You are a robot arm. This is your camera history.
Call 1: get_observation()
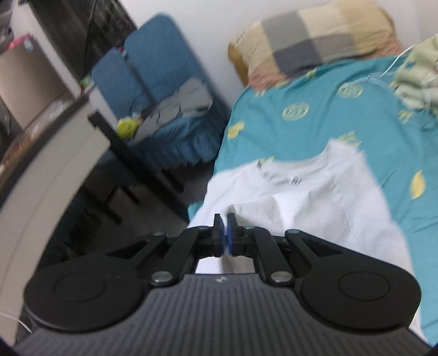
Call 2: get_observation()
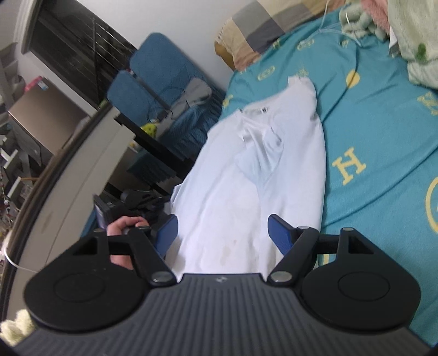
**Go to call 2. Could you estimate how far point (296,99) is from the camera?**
approx. 15.0 in

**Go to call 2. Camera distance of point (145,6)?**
approx. 36.2 in

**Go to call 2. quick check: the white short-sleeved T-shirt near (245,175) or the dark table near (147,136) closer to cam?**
the white short-sleeved T-shirt

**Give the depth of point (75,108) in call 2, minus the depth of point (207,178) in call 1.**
16.4 in

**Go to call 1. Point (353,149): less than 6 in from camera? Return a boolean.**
false

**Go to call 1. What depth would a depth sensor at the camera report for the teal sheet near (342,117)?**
approx. 16.4 in

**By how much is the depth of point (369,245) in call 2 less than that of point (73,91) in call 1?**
50.7 in

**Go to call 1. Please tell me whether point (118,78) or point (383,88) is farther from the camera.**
point (118,78)

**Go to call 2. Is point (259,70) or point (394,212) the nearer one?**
point (394,212)

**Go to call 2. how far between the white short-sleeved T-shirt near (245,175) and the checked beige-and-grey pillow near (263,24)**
approx. 30.4 in

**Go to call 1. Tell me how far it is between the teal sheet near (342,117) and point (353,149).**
approx. 5.5 in

